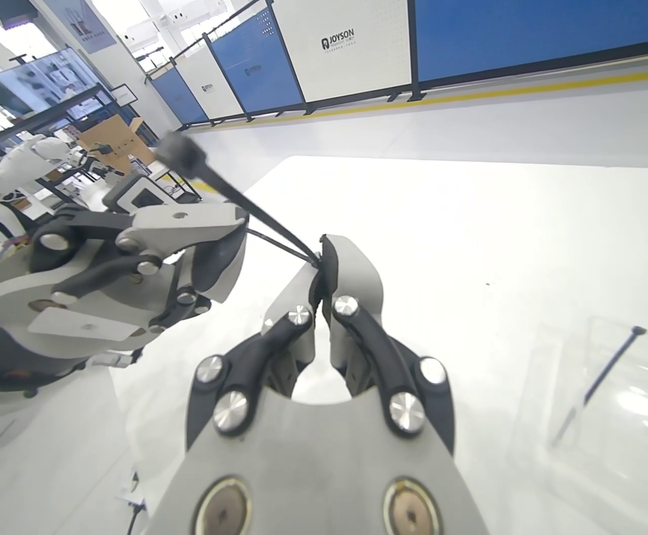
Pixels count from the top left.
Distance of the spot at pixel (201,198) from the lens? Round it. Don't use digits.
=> two hundred six centimetres
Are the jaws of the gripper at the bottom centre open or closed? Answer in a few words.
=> Closed on a thin item.
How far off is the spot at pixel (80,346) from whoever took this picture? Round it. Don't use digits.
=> thirteen centimetres
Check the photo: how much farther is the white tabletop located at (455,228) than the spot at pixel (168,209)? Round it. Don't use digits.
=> nineteen centimetres
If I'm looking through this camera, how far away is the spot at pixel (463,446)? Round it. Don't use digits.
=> eighteen centimetres
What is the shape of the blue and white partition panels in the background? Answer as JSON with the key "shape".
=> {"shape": "rectangular"}
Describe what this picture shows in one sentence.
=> A robot gripper holds a thin dark cable-like item over a white table, with another robot gripper on the left and blue and white partition panels in the background.
